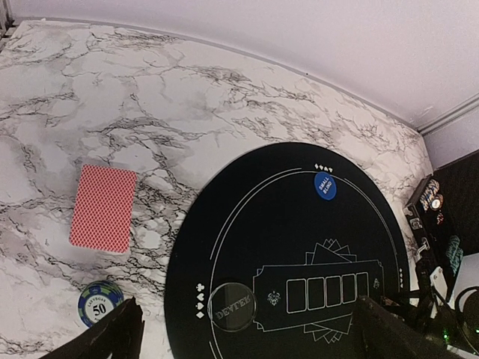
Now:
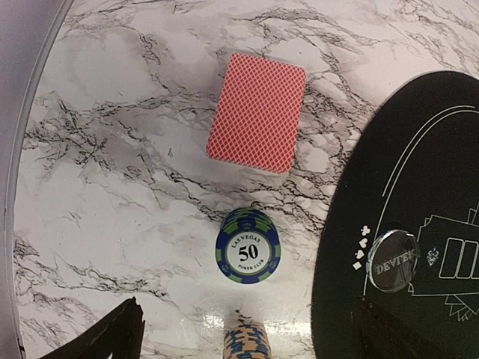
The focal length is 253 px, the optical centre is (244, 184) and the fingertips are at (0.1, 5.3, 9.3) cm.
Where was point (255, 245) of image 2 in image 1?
[103, 304]
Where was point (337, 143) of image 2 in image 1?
[166, 225]
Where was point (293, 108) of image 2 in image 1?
[127, 204]
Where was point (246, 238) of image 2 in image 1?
[96, 299]
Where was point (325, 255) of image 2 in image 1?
[171, 310]
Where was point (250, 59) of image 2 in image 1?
[96, 168]
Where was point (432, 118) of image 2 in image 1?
[254, 188]
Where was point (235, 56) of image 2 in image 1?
[85, 167]
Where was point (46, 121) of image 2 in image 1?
out of view
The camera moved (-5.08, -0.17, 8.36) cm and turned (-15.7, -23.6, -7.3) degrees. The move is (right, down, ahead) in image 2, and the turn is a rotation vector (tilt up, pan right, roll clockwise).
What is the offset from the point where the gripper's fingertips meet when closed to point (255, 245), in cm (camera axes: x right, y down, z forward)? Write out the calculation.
In image 1: (103, 304)
Lens distortion: too large to triangulate
Depth by eye ≈ 14.8 cm
Right of the camera = (x - centre x) · depth / focal length = (255 - 244) · 14.8 / 253 = 0.6 cm
Down from the camera = (y - centre y) · depth / focal length = (245 - 184) · 14.8 / 253 = 3.6 cm
From the fingertips = (right, down, depth) - fingertips = (0.6, 3.6, 14.8) - (0.1, 5.3, 9.3) = (0.5, -1.7, 5.5) cm
Is that point where the fingertips would close? no
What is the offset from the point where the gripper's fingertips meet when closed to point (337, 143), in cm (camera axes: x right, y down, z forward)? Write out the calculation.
In image 1: (166, 225)
Lens distortion: too large to triangulate
Depth by eye ≈ 20.9 cm
Right of the camera ≈ 8.1 cm
Down from the camera ≈ -3.5 cm
From the fingertips = (right, down, depth) - fingertips = (8.1, -3.5, 20.9) - (0.1, 5.3, 9.3) = (8.0, -8.8, 11.6) cm
Is that point where the fingertips would close? no
